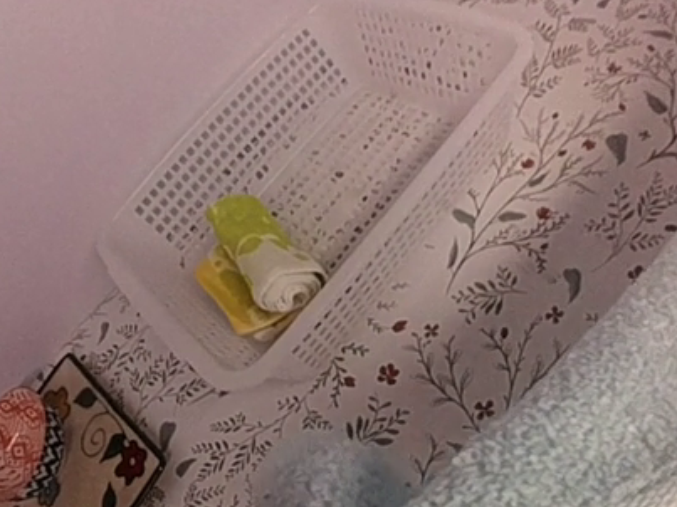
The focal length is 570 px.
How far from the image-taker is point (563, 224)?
1.374 feet

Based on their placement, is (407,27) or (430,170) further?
(407,27)

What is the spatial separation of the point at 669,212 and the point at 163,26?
0.474m

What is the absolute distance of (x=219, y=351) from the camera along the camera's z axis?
1.289 ft

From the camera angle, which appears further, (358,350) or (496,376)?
(358,350)

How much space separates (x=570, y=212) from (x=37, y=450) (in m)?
0.498

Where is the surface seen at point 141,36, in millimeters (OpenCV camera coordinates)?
(-186, -209, 499)

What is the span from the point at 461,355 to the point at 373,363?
0.223 ft

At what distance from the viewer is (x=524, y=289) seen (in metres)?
0.406

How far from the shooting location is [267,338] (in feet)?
1.507

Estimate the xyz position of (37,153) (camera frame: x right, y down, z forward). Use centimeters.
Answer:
(-28.5, -9.6, 48.7)

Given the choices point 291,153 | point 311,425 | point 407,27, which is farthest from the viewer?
point 291,153

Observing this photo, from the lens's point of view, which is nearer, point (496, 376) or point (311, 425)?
point (496, 376)

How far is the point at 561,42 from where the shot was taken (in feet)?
1.691

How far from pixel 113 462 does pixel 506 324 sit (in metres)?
0.362

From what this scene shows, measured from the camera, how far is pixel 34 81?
45.4cm

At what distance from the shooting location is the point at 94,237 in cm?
56.7

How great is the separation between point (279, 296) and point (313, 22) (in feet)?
0.964

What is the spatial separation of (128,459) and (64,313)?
0.679 feet

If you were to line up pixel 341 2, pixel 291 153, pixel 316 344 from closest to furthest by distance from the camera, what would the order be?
pixel 316 344 → pixel 341 2 → pixel 291 153

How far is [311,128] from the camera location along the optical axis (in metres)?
0.595

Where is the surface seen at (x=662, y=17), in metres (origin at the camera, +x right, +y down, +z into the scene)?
(0.325, -0.235, 0.478)

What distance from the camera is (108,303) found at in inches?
23.81
